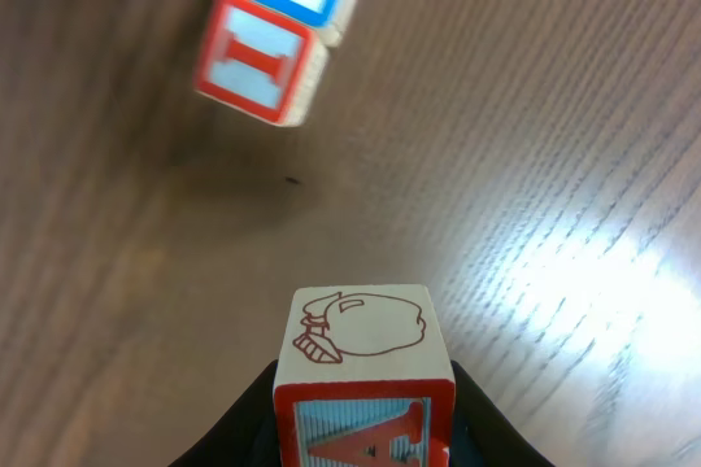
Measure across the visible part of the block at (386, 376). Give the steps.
Physical span ≈ 3.0 cm
Opposite edges: (275, 376), (453, 376)
Span in pixels = 453 - 275 = 178 px
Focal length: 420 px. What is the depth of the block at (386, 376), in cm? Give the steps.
Depth = focal length * physical span / span in pixels = 420 * 3.0 / 178 = 7.1 cm
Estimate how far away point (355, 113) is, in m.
0.156
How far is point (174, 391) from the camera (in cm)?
19.0
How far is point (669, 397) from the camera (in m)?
0.180
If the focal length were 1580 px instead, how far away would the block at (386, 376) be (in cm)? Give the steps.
Depth = focal length * physical span / span in pixels = 1580 * 3.0 / 178 = 26.6 cm
